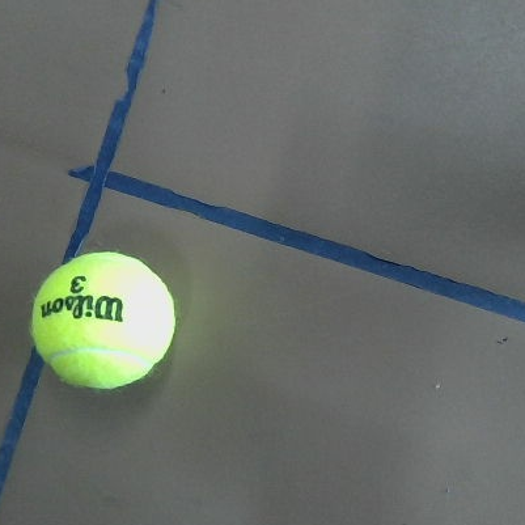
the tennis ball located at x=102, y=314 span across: 0.065 meters
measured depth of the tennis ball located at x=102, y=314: 0.283 meters
